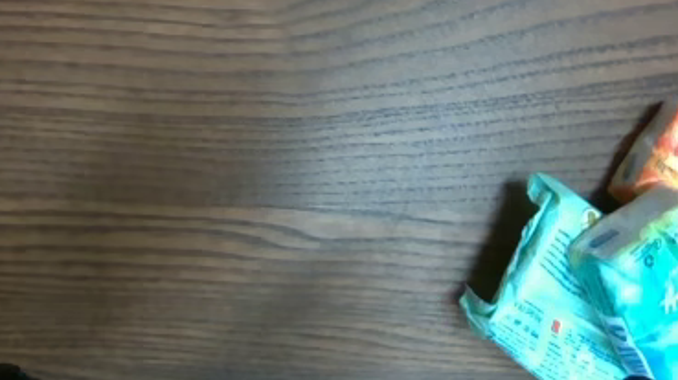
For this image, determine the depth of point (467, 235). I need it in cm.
27.3

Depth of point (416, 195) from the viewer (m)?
0.272

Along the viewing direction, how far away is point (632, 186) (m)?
0.258

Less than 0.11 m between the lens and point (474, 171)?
No

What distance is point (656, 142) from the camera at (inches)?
10.1

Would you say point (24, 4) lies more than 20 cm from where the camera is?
Yes

